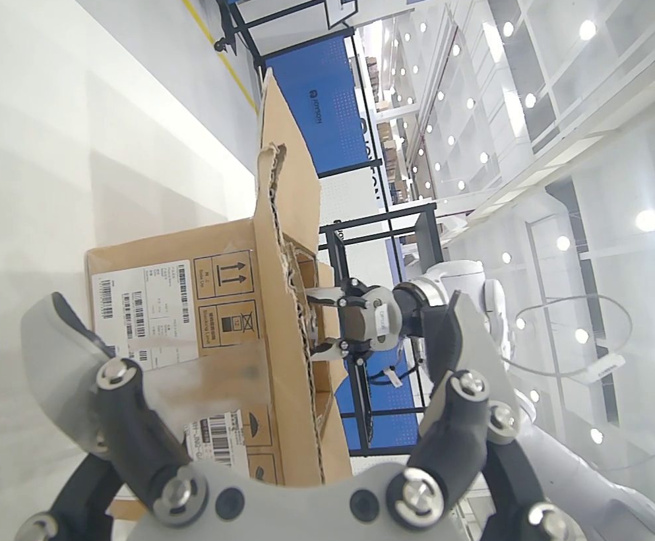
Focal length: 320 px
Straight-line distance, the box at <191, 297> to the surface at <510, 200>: 5.84m.
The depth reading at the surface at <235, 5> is 2.75m.
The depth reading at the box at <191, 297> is 0.23m.
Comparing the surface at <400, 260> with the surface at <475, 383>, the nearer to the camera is the surface at <475, 383>.
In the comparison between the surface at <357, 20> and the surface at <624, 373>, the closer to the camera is the surface at <357, 20>.
